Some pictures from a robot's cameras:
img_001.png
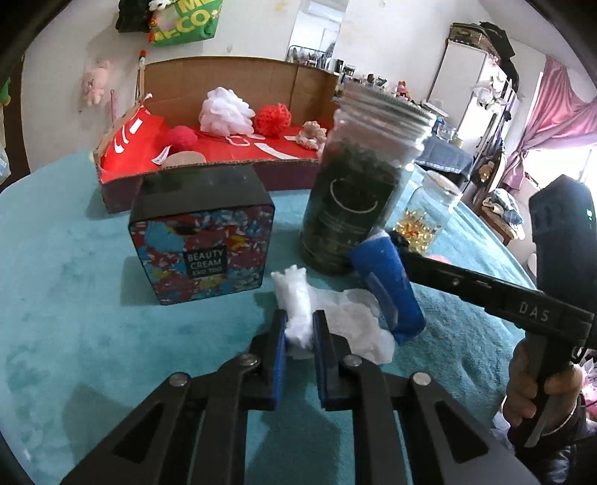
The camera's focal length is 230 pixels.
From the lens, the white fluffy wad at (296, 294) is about 12.4 centimetres away.
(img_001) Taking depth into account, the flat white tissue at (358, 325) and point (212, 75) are 42.5 centimetres apart.
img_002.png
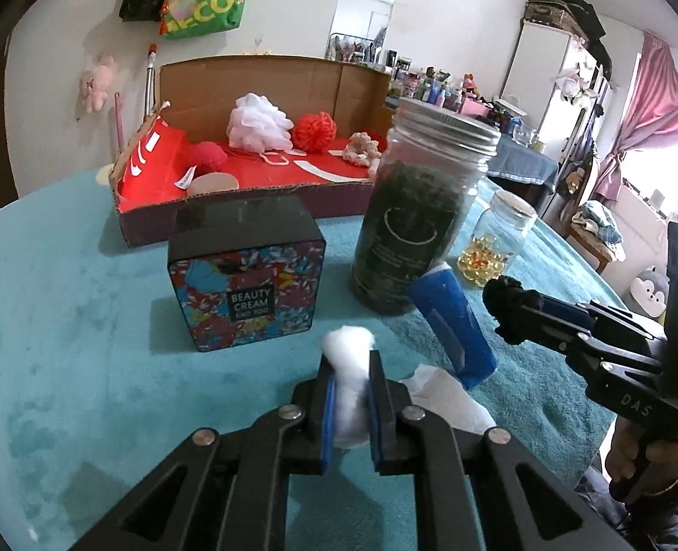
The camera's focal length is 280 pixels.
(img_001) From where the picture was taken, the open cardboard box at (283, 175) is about 20.9 centimetres away.
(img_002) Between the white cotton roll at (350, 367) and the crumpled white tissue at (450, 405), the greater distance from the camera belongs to the crumpled white tissue.
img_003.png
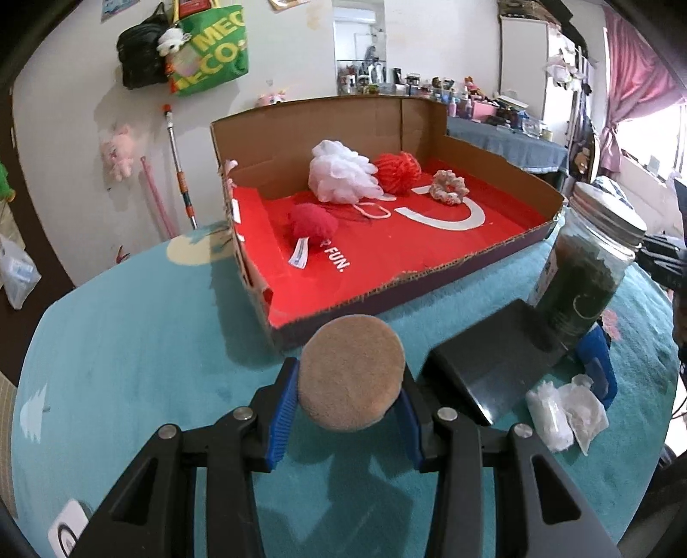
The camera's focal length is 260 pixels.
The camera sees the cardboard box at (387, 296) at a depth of 17.3 centimetres.
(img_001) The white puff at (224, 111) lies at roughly 27.5 centimetres from the camera.
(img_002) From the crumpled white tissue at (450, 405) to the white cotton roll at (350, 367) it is 6.7 centimetres.
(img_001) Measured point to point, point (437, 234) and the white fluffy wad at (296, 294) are 15.7 centimetres apart.
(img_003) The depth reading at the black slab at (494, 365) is 9.1 centimetres.
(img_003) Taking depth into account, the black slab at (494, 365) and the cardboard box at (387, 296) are 9.2 centimetres apart.
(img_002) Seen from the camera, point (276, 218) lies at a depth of 12.4 centimetres.
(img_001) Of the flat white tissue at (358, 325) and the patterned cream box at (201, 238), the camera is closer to the patterned cream box.
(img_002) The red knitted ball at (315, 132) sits 35.1 centimetres from the camera.
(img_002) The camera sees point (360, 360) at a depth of 10.2 centimetres.
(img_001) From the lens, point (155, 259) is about 9.4 centimetres away.
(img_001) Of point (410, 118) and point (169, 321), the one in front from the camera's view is point (410, 118).
